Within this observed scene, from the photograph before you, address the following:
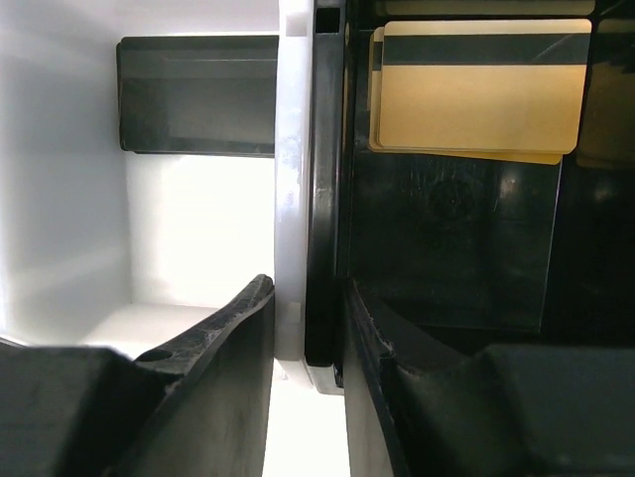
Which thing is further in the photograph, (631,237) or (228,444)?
(631,237)

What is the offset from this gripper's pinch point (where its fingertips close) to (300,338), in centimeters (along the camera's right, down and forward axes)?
(-0.2, 1.5, -2.3)

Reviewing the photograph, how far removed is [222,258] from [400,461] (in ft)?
0.537

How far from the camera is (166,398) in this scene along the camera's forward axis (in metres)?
0.047

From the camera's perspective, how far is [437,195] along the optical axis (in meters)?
0.185

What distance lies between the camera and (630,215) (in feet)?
0.487

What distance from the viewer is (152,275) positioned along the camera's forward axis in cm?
21.7

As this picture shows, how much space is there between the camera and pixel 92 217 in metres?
0.197

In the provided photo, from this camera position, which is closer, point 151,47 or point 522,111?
point 522,111

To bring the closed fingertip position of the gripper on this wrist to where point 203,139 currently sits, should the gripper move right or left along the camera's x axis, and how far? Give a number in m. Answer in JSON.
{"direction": "left", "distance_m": 0.054}

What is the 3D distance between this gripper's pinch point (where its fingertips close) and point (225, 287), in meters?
0.079

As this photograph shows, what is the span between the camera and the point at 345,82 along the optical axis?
0.113m

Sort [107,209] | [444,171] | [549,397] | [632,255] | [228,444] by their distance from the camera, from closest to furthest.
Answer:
[549,397]
[228,444]
[632,255]
[444,171]
[107,209]

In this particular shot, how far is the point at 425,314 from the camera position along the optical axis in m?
0.195

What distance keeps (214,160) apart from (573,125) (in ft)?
0.549

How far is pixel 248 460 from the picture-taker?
3.36 inches

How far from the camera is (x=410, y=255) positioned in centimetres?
19.1

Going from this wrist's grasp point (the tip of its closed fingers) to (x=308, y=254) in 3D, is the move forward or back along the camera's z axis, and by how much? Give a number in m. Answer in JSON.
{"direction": "back", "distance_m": 0.028}

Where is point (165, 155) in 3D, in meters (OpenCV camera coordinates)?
(-0.079, -0.042, 0.205)

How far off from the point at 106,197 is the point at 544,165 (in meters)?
0.216

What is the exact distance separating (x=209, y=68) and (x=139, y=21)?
0.043 m

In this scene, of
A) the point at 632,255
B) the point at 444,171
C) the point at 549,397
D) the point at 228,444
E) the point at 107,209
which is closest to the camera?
the point at 549,397

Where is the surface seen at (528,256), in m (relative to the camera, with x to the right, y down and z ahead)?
(0.102, 0.010, 0.185)

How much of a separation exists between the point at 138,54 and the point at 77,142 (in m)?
0.054

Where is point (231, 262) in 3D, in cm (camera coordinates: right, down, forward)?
(-4.5, 1.5, 21.0)

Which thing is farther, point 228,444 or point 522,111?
point 522,111

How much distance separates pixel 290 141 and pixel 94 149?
0.435ft
